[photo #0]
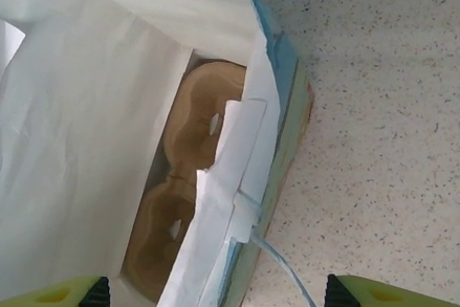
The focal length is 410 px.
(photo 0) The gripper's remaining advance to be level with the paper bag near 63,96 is 0.168 m.
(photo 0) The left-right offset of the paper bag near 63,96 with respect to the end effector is 0.092 m left.
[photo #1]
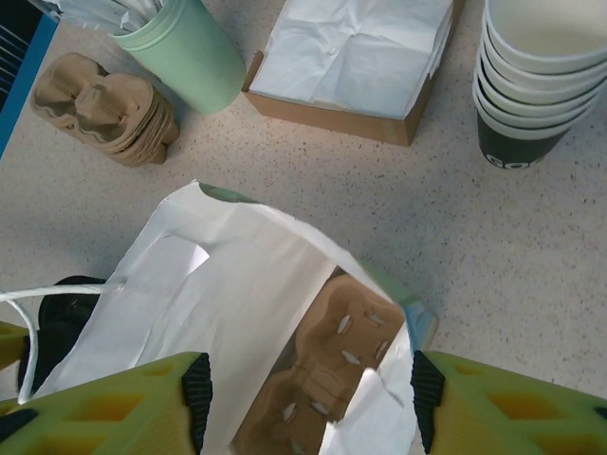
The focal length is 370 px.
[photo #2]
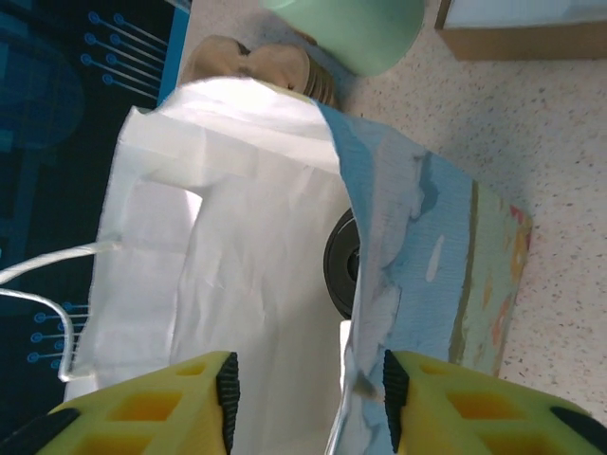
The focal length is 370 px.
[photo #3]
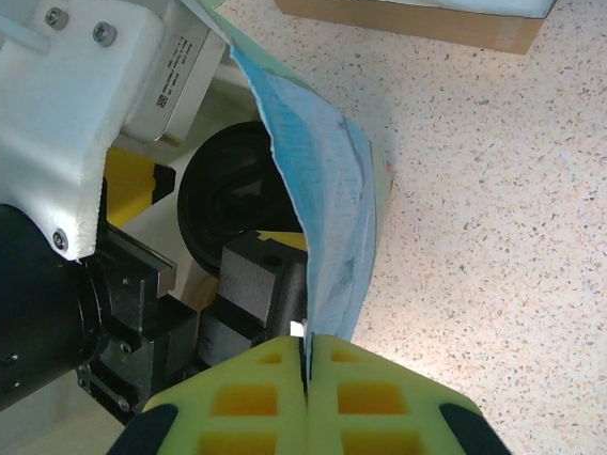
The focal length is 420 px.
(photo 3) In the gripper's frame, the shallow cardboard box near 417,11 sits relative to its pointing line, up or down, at 0.063 m up.
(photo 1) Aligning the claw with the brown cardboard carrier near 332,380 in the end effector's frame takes 0.023 m right and 0.206 m down.
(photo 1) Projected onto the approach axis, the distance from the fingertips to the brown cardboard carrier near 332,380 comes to 0.180 m.
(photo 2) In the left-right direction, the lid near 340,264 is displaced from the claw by 0.021 m right.
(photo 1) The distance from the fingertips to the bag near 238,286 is 0.185 m.
